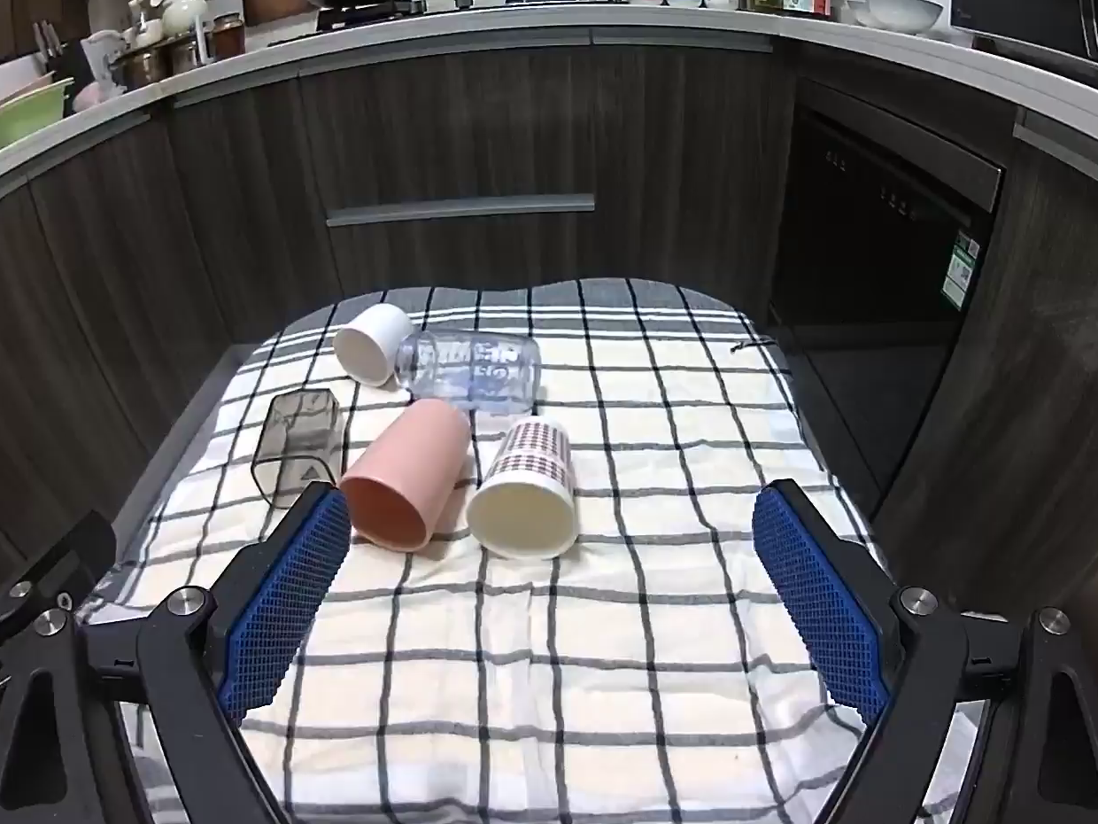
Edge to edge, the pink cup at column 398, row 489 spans 6.7 centimetres.
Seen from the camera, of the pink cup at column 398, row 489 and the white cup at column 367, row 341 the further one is the white cup.
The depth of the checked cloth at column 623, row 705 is 26.2 centimetres.
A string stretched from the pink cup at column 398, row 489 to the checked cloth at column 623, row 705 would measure 19.5 centimetres.
